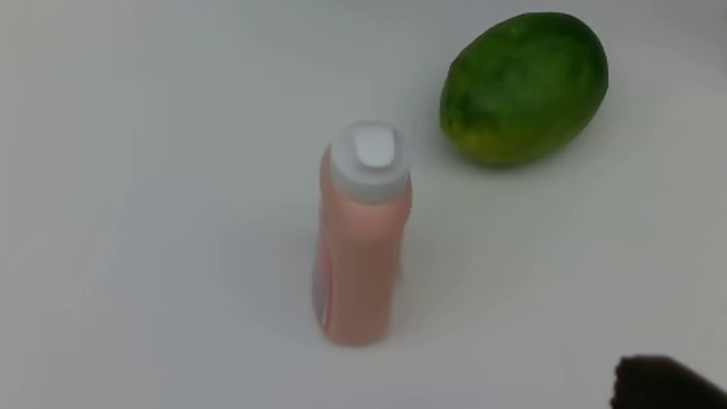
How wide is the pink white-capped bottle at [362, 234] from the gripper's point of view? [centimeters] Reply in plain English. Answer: The pink white-capped bottle at [362, 234] is roughly 3.1 centimeters across.
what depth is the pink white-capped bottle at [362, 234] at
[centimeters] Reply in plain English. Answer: The pink white-capped bottle at [362, 234] has a depth from the camera of 33.0 centimeters.
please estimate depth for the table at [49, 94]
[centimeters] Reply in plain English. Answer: The table at [49, 94] lies at roughly 48.5 centimeters from the camera.
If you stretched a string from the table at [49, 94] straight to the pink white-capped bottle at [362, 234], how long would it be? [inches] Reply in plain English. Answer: The distance of the table at [49, 94] from the pink white-capped bottle at [362, 234] is about 8.6 inches.
